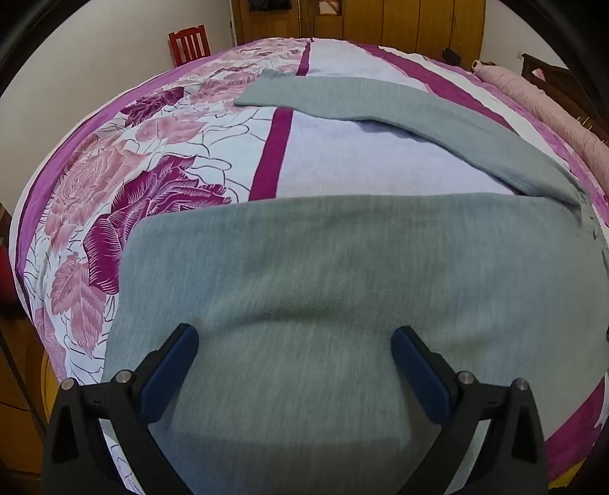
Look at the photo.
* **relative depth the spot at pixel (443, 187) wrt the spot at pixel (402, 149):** -2.2 cm
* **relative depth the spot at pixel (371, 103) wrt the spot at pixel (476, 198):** 7.8 cm
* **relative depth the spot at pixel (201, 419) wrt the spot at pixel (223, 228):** -4.1 cm
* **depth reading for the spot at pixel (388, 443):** 6.9 cm
